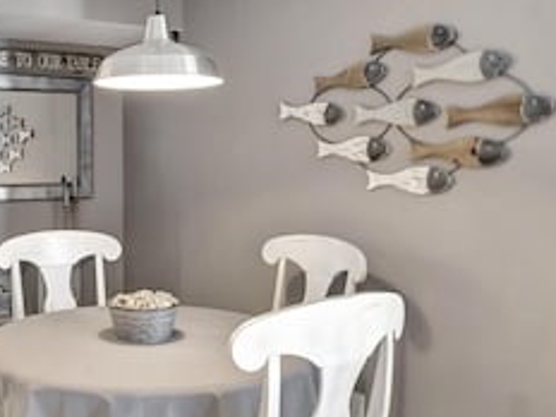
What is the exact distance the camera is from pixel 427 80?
2.87 meters

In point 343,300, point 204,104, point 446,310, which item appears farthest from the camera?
point 204,104

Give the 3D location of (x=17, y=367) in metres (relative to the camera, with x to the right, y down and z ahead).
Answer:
(-0.73, 0.45, 1.97)

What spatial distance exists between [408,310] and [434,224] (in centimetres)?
36

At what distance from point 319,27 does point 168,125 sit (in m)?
1.22

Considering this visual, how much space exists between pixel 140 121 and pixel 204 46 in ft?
2.38

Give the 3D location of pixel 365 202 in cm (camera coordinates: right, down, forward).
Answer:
(33, -3, 314)

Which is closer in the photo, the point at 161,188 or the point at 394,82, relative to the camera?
the point at 394,82

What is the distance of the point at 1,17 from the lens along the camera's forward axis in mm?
3390

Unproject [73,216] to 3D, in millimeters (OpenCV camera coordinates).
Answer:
(-1241, 54, 4294)

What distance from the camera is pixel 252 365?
1617mm

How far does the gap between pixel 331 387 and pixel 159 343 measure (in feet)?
2.32

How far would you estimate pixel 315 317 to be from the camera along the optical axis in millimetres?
1732

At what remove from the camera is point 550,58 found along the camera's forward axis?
259cm

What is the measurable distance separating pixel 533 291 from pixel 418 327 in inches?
18.5

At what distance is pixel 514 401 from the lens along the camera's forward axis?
277 cm

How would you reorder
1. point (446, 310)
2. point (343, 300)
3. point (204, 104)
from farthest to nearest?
point (204, 104)
point (446, 310)
point (343, 300)

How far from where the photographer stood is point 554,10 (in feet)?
8.44

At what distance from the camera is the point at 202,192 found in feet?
12.9

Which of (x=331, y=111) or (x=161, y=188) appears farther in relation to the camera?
(x=161, y=188)

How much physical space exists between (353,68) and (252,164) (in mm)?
748

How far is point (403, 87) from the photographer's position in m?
2.98

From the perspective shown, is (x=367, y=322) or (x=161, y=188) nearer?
(x=367, y=322)
